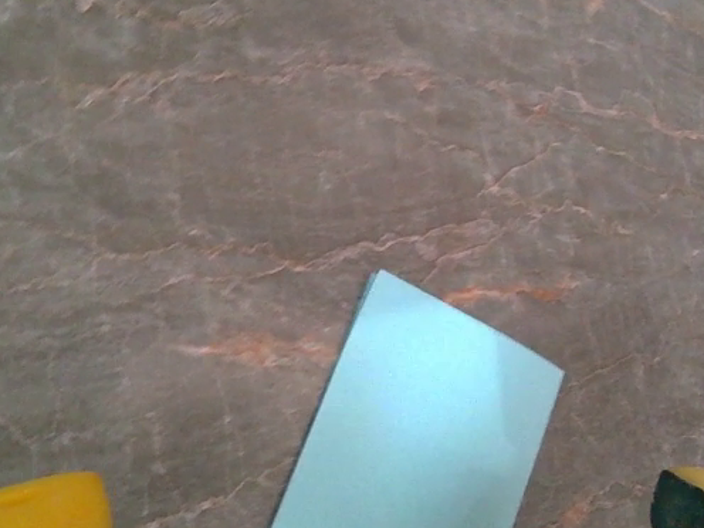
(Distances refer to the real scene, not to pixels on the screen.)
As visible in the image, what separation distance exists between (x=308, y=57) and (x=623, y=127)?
0.592 ft

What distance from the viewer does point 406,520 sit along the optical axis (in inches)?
8.00

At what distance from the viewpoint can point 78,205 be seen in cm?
17.1

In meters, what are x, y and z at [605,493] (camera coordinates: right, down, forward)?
(0.118, 0.107, 0.250)

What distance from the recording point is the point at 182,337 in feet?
0.586

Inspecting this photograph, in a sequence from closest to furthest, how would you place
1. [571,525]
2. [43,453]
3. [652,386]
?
[43,453]
[571,525]
[652,386]

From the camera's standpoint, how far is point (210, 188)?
190mm

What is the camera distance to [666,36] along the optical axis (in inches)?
12.85

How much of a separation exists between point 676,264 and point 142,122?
27.4 centimetres

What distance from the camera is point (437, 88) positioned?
0.242 metres

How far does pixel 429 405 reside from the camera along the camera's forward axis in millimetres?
215

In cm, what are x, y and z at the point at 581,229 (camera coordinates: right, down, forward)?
(11.2, -1.7, 26.9)

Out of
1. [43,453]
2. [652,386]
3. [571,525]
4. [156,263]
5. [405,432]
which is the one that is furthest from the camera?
[652,386]

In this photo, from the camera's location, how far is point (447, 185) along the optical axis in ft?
0.775

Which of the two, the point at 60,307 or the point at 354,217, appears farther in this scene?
the point at 354,217

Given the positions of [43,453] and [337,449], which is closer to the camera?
[43,453]

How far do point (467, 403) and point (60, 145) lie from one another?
0.172 m

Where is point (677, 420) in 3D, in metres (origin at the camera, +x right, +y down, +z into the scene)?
(0.170, 0.082, 0.281)

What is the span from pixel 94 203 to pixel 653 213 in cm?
27.1

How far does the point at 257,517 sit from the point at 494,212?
0.512ft

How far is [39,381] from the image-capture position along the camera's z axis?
6.26 inches

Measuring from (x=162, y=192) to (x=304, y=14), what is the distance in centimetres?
9.1

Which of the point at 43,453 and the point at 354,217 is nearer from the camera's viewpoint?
the point at 43,453
